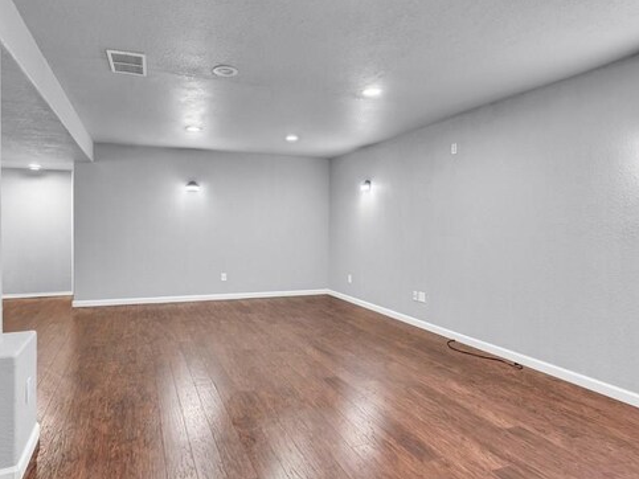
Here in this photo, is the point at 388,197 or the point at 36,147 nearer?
the point at 36,147

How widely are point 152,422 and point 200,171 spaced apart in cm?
486

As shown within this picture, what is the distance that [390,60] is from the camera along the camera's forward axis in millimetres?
3236

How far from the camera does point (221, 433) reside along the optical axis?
8.54ft

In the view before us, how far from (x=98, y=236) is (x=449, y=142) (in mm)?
5242

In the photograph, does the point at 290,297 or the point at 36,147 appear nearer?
the point at 36,147

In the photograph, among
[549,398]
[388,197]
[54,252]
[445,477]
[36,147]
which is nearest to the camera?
[445,477]

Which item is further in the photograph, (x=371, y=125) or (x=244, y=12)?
(x=371, y=125)

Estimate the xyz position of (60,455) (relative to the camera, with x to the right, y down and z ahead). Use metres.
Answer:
(-1.47, 1.22, 2.28)

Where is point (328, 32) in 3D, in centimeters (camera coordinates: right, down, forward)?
(6, -137, 276)

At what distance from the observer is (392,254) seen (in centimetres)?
605

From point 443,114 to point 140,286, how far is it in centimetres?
511

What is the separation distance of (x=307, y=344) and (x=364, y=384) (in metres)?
1.20

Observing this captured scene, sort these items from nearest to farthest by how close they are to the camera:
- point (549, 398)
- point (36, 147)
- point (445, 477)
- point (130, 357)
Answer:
point (445, 477)
point (549, 398)
point (130, 357)
point (36, 147)

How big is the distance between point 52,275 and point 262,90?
5.93 m

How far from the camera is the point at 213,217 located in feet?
22.9

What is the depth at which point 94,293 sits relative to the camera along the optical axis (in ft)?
20.7

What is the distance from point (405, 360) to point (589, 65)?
9.64 feet

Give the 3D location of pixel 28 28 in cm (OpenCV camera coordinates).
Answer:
(-187, -135, 254)

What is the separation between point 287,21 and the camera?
2602 millimetres

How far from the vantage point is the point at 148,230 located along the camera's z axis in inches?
259

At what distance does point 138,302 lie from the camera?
6.52 metres

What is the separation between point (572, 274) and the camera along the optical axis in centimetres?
368
